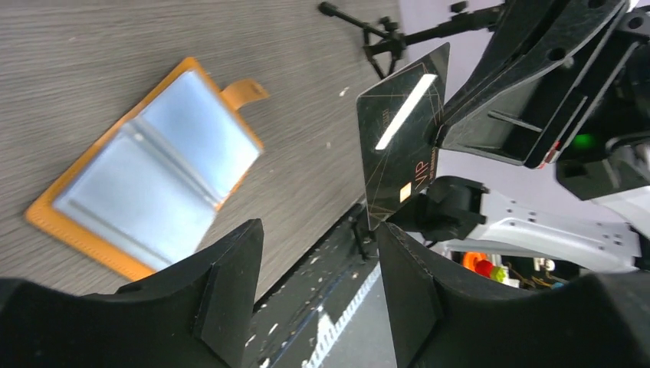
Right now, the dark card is 63 mm from the gripper tips.
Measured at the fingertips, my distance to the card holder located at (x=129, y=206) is 145 mm.
